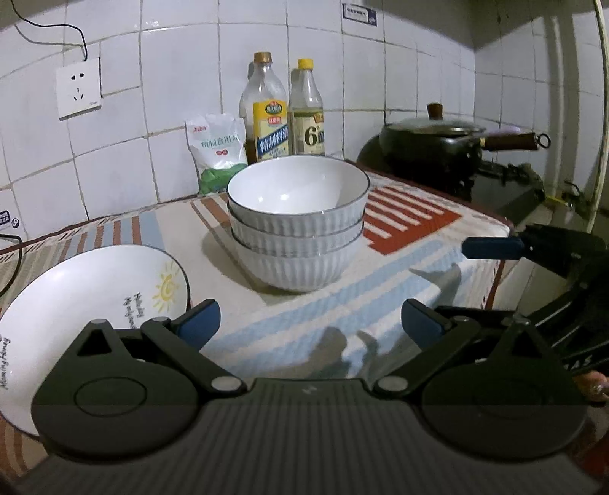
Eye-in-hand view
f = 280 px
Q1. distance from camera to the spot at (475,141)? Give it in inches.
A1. roughly 19.5 inches

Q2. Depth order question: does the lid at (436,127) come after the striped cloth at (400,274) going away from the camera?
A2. yes

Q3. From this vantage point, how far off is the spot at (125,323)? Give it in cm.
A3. roughly 18.2 centimeters

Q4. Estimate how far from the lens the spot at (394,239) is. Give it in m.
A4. roughly 0.340 meters

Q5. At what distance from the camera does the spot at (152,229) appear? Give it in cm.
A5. roughly 38.3 centimeters

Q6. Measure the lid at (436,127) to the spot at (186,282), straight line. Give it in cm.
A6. roughly 56.9 centimeters

